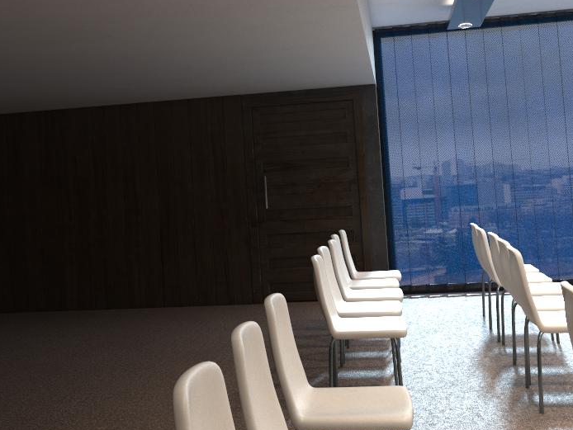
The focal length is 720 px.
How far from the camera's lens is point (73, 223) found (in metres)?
8.84

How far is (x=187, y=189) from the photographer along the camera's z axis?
28.2 ft

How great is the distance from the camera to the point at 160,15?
4.45 meters

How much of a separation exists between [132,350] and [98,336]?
88 cm

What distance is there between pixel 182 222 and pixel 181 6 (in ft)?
15.1

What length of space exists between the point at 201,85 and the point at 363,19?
8.60 ft

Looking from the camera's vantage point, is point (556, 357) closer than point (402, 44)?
Yes

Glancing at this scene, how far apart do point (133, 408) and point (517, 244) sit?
5.18 metres

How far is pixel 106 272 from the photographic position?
8798 millimetres

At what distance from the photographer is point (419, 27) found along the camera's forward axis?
8341mm

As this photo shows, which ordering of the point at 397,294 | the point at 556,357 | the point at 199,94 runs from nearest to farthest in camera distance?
the point at 556,357 → the point at 397,294 → the point at 199,94

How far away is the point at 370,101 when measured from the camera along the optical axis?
27.1 feet

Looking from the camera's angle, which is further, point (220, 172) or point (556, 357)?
point (220, 172)

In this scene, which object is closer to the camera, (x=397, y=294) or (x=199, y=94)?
(x=397, y=294)

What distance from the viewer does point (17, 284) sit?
8985mm

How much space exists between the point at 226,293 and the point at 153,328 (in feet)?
4.52

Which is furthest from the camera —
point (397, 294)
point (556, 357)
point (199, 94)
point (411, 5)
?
point (199, 94)

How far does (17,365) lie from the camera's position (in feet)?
20.1

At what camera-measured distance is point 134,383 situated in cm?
531

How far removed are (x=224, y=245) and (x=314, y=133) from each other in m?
1.69

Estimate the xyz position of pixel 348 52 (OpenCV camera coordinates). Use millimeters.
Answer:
(531, -1401, 6136)

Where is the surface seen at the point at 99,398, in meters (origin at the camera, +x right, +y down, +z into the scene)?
(-1.25, 1.22, 4.98)

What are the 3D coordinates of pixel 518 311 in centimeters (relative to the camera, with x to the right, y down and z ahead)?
(224, 92, 715)
